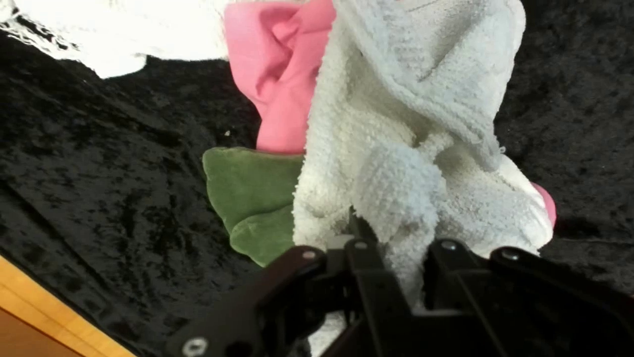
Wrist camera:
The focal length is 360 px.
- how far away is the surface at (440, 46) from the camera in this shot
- approximately 16.0 cm
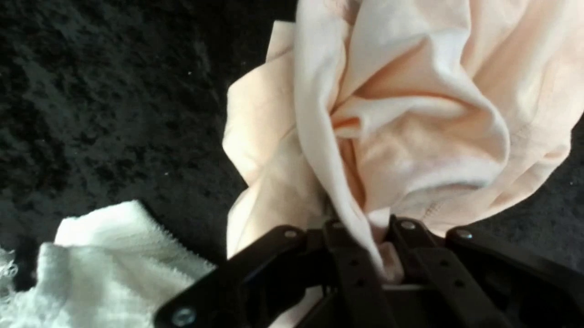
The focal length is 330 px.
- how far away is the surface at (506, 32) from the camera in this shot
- approximately 14.8 cm
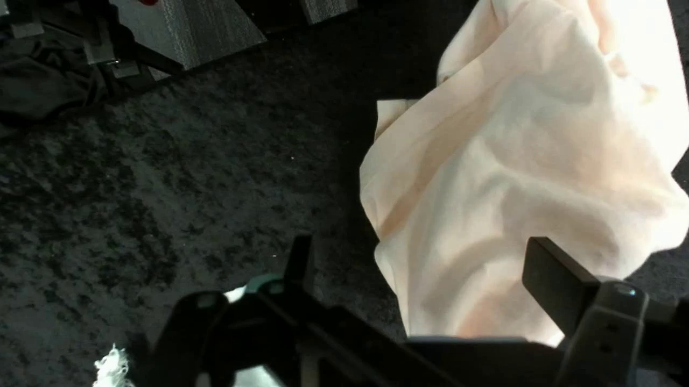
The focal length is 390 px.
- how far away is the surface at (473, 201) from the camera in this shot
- approximately 20.6 cm
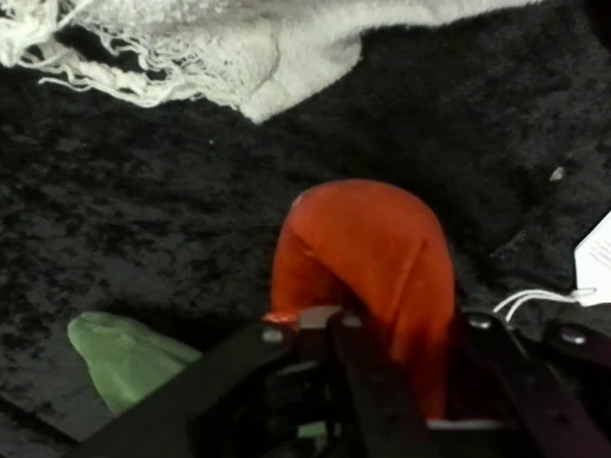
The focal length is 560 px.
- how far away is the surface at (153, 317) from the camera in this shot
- approximately 21.5 cm
